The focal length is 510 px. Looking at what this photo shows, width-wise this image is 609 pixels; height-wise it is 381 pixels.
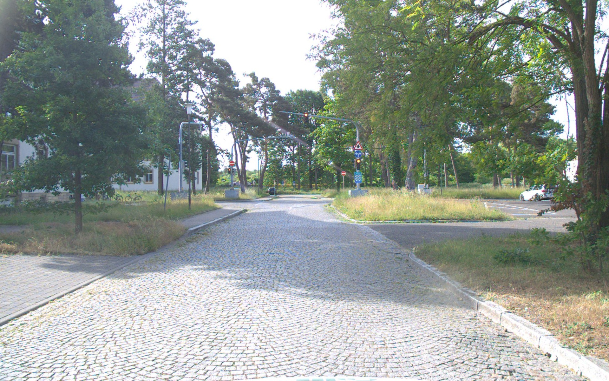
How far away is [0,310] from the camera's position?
701 cm

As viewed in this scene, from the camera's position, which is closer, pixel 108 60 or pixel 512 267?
pixel 512 267

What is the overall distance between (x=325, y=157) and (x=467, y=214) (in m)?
49.9

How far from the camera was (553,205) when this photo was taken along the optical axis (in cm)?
789

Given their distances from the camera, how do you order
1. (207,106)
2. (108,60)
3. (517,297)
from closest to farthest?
(517,297) < (108,60) < (207,106)

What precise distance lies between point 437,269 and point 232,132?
51.6 meters

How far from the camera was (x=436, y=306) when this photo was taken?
6775 millimetres

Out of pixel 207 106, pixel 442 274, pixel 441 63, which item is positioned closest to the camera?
pixel 442 274

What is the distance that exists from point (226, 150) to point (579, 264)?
56.0 meters

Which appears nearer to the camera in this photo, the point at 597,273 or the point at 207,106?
the point at 597,273

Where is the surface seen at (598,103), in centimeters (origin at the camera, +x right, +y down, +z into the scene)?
(589, -162, 1044)

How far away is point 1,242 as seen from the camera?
13.0 m

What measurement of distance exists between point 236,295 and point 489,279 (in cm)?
372

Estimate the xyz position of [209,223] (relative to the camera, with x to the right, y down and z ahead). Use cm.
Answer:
(-422, 143, 2163)

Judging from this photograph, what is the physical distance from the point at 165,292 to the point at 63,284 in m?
2.44

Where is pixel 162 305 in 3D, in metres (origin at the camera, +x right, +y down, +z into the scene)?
(-1.96, 1.50, 6.83)

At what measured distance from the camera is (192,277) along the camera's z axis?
8813mm

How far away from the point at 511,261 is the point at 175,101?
52.9 meters

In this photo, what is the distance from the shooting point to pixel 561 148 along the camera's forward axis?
24.6ft

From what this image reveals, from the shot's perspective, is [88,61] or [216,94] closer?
[88,61]

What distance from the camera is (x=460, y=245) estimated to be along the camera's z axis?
35.5 ft

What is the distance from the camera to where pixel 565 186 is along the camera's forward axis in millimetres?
7068

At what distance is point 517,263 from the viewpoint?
27.6ft
